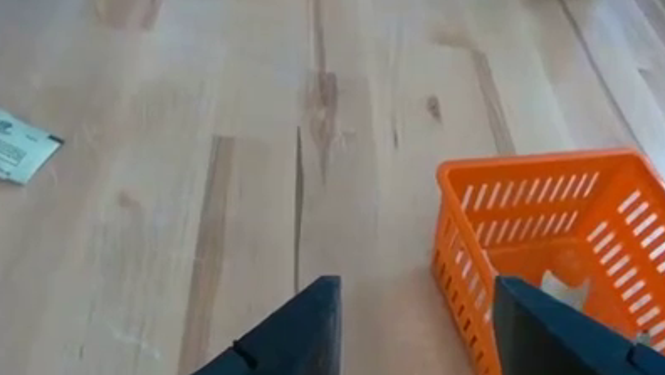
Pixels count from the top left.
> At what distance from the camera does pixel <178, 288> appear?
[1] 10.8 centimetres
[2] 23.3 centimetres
2
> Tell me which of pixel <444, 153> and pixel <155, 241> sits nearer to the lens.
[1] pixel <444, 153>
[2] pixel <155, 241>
2
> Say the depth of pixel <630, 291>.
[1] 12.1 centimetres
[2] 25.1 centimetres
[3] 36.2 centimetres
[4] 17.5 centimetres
2
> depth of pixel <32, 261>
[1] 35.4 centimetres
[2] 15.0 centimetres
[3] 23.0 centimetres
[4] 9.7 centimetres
3
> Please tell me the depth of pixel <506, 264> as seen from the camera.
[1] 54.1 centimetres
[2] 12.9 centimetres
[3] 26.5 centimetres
3
